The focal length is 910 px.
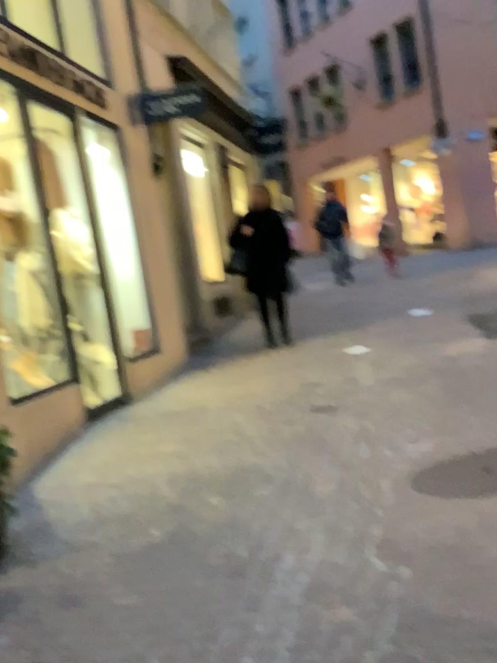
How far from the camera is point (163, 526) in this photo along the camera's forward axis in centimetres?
424

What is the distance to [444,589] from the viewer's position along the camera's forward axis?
302 cm

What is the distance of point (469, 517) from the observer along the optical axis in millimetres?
3642

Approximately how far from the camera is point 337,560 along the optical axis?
3487 mm

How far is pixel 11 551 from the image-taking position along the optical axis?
4.14 metres

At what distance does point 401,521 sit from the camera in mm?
3768

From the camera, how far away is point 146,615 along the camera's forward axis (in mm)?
3251

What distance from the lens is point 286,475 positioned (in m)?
4.77
